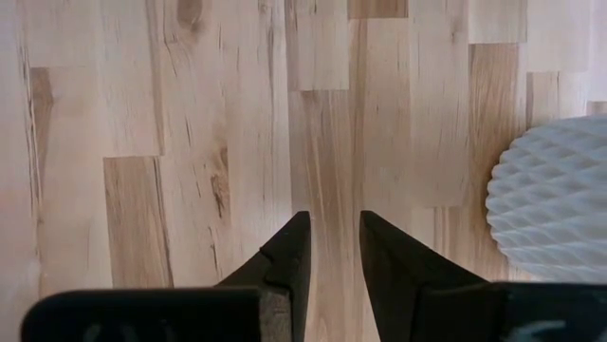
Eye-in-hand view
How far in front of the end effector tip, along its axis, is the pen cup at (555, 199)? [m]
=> 0.054m.
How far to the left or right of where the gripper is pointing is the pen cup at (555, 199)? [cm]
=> Right: 12.3cm.
